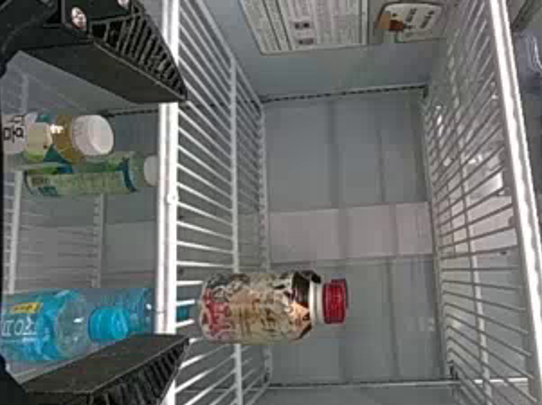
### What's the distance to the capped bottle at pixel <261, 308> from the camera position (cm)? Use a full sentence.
In this image, the depth of the capped bottle at pixel <261, 308> is roughly 34.3 cm.

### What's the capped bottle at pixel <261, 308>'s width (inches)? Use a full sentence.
Measured across, the capped bottle at pixel <261, 308> comes to 2.5 in.

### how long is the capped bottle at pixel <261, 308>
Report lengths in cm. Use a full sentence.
The true length of the capped bottle at pixel <261, 308>, not its pixel size, is 13.1 cm.

